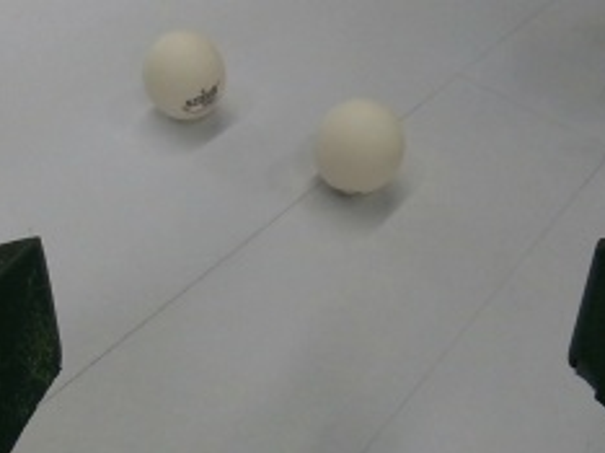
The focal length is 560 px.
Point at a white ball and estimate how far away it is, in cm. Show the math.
Pixel: (184, 71)
Opposite edges: (143, 75), (223, 75)
Apparent span = 223 - 143 = 80 px
Actual span ~ 3.7 cm
Depth = focal length * actual span / apparent span = 560 * 3.7 / 80 = 25.9 cm
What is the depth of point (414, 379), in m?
0.20
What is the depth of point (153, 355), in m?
0.20
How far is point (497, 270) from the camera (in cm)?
23.3
